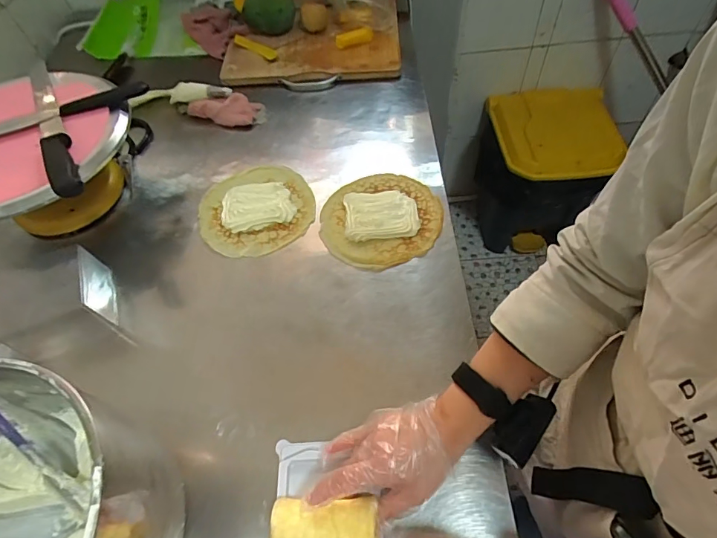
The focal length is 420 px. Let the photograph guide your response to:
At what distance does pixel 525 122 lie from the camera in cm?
116.2

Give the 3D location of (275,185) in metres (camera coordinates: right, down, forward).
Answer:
(-0.130, -0.131, 0.664)

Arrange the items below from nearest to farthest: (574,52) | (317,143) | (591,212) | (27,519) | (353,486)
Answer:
(591,212) < (353,486) < (27,519) < (317,143) < (574,52)

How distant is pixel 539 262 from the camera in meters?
1.522

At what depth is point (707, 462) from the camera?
234 millimetres

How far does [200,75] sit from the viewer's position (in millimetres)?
879

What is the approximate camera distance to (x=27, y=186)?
528 mm

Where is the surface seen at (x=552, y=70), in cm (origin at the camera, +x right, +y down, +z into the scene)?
(58.4, -59.6, 125.1)

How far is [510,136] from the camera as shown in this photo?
44.71 inches

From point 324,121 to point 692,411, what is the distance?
67.9cm

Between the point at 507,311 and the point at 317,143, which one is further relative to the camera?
the point at 317,143

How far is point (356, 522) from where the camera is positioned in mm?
394

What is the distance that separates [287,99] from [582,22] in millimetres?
887

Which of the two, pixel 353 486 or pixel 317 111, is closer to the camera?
pixel 353 486

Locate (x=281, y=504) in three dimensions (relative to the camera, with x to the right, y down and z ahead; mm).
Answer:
(-76, 232, 419)

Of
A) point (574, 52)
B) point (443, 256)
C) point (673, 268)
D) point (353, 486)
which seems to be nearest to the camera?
point (673, 268)

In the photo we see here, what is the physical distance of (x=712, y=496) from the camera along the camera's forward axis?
23.4cm

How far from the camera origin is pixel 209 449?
557mm

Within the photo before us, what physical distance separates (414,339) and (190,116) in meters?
0.583

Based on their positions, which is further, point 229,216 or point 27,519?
point 229,216

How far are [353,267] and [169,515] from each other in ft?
1.137

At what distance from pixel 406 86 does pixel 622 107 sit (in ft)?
3.550

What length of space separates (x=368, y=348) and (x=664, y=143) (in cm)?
37.1
